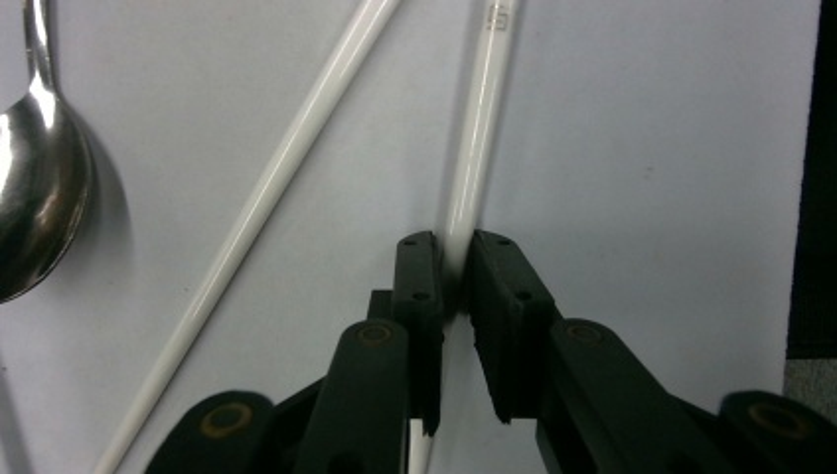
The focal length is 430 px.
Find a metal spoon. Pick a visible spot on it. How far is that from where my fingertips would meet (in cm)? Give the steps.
Where the fingertips would meet: at (455, 265), depth ≈ 11.4 cm
Metal spoon: at (34, 168), depth ≈ 9.9 cm
Ahead = object depth − fingertip depth = 9.9 − 11.4 = -1.5 cm
Right of the fingertips ≈ -9.9 cm
Down from the fingertips ≈ -2.3 cm
Total distance = √(ahead² + right² + down²) = √((-1.5)² + (-9.9)² + (-2.3)²) = 10.3 cm
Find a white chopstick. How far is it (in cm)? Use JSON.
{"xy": [480, 127], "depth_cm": 10.3}
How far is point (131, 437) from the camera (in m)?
0.126
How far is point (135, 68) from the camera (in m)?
0.105
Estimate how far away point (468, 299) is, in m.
0.098
